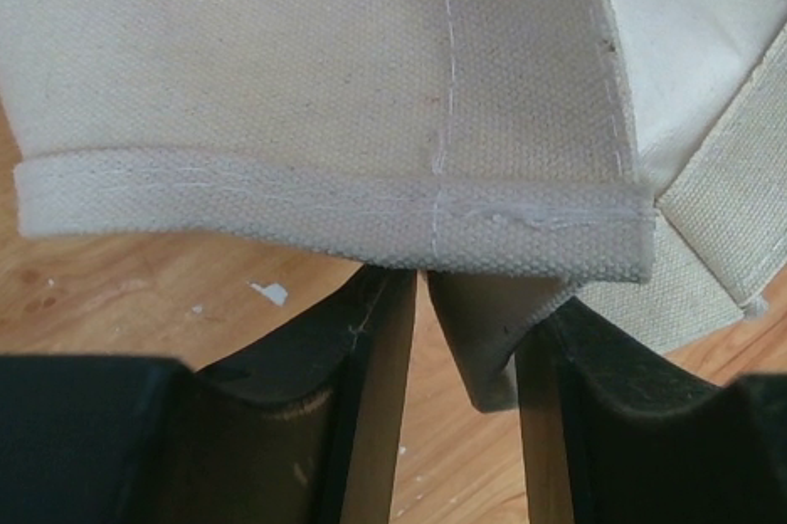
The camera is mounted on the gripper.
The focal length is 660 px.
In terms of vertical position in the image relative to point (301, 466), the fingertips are further up.
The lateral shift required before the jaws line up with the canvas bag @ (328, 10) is 2.2 cm left.
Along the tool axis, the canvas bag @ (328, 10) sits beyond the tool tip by 1.1 cm.
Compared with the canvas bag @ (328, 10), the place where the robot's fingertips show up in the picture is lower.
